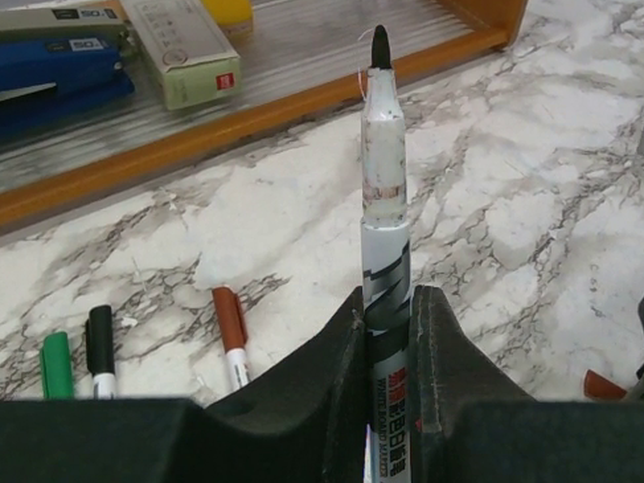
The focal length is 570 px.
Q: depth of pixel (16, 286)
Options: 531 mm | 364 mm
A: 364 mm
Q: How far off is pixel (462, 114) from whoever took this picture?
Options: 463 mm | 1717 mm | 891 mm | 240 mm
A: 463 mm
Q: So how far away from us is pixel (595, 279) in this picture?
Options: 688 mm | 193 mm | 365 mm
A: 365 mm
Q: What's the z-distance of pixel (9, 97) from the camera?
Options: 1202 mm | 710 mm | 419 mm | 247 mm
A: 419 mm
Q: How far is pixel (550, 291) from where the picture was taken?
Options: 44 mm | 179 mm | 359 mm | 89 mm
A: 359 mm
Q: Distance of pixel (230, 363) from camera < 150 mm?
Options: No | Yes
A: No
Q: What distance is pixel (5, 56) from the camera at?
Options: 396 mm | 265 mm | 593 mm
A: 396 mm
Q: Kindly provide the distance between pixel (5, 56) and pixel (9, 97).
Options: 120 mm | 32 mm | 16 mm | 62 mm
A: 32 mm
